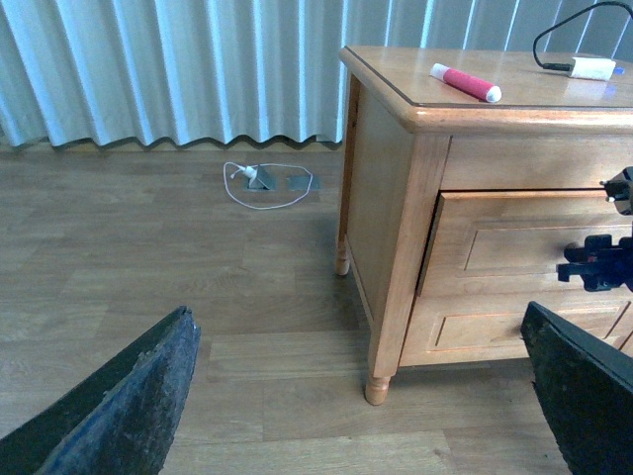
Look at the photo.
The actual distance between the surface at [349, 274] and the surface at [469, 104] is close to 0.64 metres.
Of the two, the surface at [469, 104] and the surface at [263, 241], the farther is the surface at [263, 241].
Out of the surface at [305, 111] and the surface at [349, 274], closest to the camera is the surface at [349, 274].
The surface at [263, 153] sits 1.61 metres from the camera.
